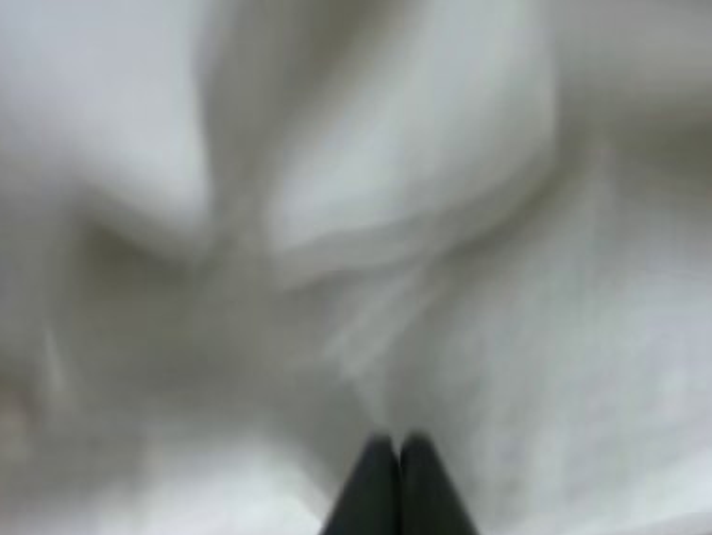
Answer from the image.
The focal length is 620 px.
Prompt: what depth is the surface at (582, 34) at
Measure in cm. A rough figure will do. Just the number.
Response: 10

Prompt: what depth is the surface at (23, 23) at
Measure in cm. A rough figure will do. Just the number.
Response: 9

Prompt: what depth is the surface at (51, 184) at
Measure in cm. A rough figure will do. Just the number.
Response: 10

